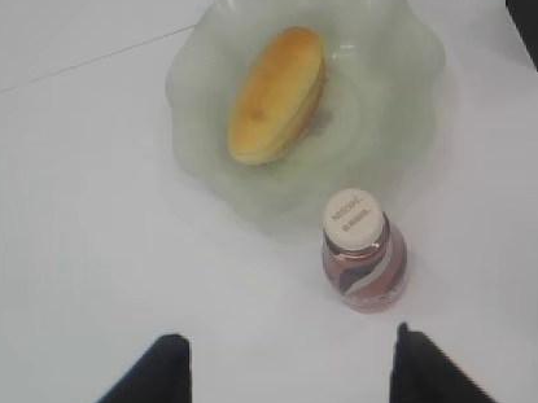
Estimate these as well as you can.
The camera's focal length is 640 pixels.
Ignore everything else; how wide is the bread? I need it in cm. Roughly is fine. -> 6 cm
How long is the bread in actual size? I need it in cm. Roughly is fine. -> 12 cm
